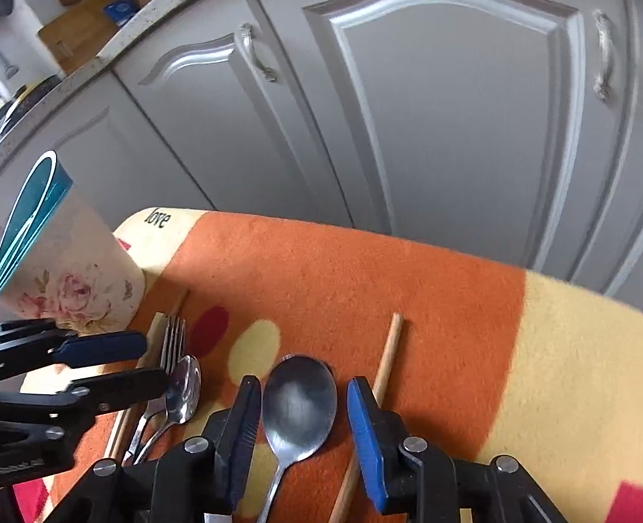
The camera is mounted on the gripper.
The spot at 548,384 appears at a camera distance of 11 cm.
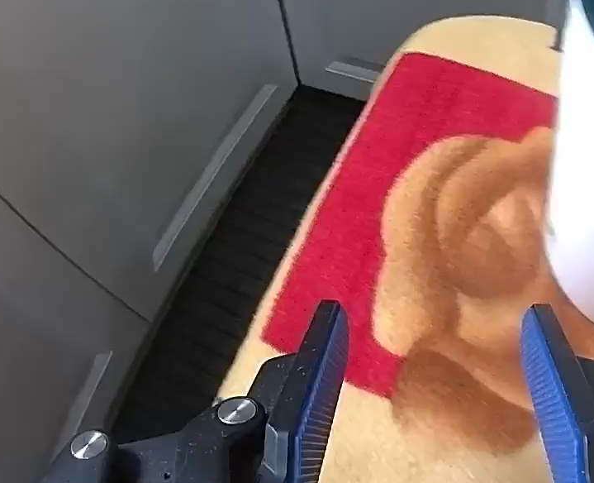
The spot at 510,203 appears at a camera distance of 19 cm.
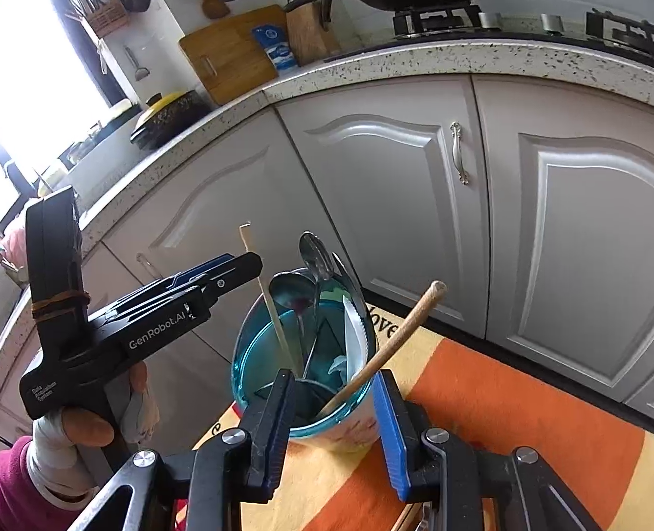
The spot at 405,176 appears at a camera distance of 54 cm.
